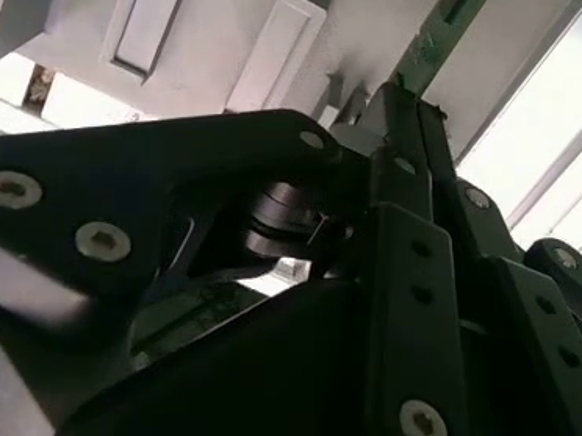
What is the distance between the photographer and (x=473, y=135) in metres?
0.243

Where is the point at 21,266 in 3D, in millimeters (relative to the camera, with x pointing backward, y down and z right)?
(-72, 5, -29)

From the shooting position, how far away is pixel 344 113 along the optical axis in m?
0.225

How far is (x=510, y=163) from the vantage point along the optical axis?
24.9 centimetres

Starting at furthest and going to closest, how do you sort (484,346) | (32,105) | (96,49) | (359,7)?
1. (32,105)
2. (96,49)
3. (359,7)
4. (484,346)

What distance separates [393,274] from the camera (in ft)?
0.285

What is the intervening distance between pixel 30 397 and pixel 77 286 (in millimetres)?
13

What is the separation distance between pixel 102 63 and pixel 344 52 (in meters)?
0.091

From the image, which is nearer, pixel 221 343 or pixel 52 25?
pixel 221 343

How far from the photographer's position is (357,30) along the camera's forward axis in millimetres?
217

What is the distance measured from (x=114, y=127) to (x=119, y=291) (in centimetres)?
3.3

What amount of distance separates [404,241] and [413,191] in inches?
0.96

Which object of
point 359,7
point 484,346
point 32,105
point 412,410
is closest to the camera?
point 412,410

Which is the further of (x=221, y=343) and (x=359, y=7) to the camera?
(x=359, y=7)

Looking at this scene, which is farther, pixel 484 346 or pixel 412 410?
pixel 484 346

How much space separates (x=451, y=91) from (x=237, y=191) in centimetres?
14.7

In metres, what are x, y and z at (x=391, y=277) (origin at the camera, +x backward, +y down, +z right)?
(-0.086, 0.008, 0.014)

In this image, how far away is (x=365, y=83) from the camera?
228 millimetres

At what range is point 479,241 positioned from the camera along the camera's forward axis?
112 millimetres

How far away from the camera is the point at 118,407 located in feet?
0.214

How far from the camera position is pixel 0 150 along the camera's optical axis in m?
0.083

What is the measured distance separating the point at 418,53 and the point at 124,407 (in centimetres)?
13.3

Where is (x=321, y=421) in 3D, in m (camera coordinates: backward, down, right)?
(-0.072, 0.023, 0.004)
